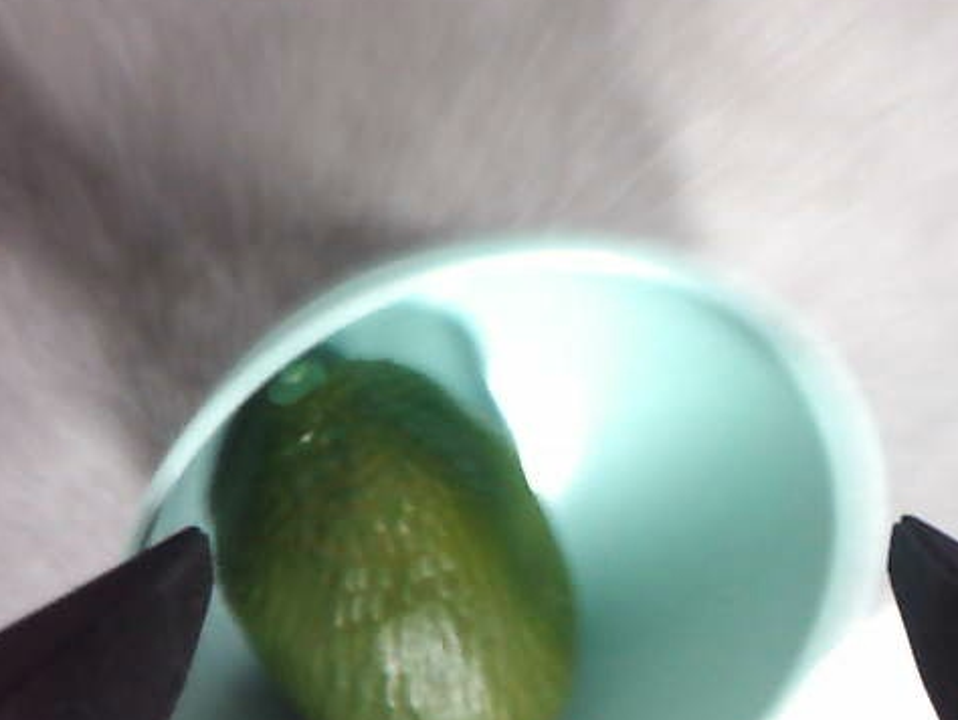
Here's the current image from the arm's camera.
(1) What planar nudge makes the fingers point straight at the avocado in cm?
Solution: left by 2.5 centimetres / down by 1.3 centimetres
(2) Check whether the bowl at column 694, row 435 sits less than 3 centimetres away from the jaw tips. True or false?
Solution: false
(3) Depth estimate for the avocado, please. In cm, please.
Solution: 13.8 centimetres
